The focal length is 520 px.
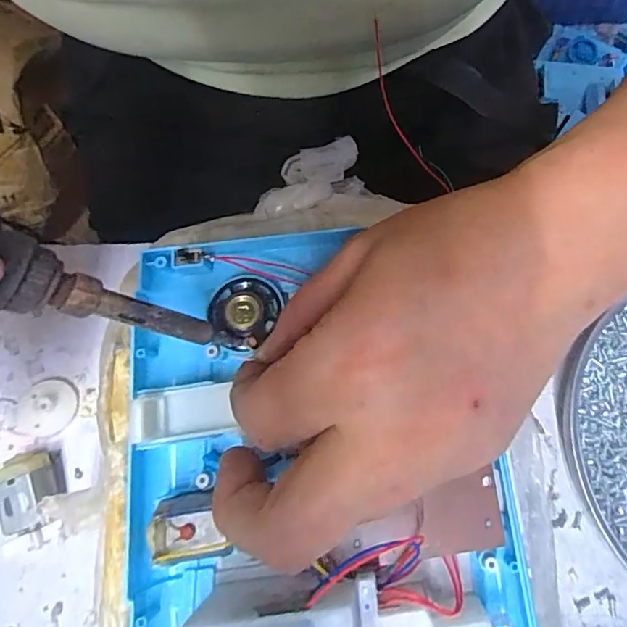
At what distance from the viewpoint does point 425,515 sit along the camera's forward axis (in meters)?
0.195

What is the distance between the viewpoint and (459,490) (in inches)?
7.70

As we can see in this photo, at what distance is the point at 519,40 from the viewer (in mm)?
335

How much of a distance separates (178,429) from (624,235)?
0.171m

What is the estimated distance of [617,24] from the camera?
74.9cm

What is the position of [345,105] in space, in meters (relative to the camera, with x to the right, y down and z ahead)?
(0.024, -0.149, 0.348)

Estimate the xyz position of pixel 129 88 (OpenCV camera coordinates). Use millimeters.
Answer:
(-124, -158, 357)

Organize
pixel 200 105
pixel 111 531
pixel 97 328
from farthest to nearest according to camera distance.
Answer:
pixel 200 105 → pixel 97 328 → pixel 111 531

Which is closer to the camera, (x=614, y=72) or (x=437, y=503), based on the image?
(x=437, y=503)

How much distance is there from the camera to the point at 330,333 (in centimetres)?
14.3

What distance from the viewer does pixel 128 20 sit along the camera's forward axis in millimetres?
211

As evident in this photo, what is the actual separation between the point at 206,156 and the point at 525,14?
10.13 inches

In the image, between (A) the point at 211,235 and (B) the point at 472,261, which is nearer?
(B) the point at 472,261

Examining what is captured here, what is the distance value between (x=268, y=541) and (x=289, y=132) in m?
0.282

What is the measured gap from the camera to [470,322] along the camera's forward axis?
0.139 meters

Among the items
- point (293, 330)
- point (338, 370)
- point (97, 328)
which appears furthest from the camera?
point (97, 328)

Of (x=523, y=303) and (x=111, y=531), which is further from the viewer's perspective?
(x=111, y=531)

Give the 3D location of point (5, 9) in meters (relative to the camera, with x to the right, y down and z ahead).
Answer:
(-0.294, -0.299, 0.509)

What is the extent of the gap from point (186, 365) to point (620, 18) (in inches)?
37.26

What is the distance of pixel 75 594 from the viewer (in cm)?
24.7

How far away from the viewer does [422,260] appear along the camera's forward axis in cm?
14.1

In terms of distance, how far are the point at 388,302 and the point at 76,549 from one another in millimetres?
182

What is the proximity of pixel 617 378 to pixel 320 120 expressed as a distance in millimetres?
252
